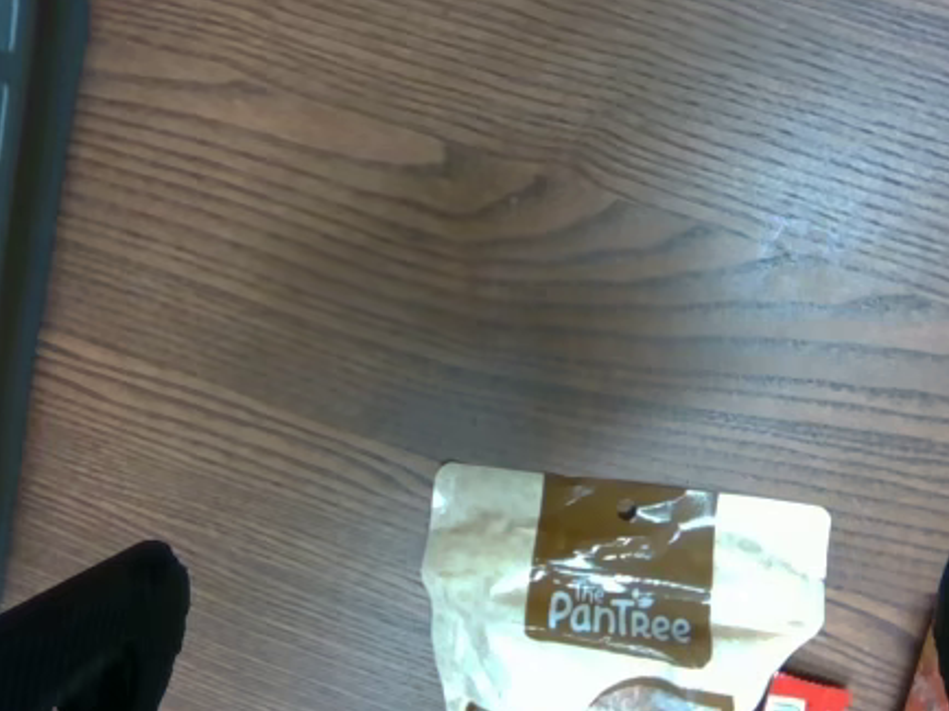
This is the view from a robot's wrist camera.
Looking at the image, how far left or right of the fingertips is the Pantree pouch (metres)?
right: 0.030
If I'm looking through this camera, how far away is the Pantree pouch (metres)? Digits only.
0.271
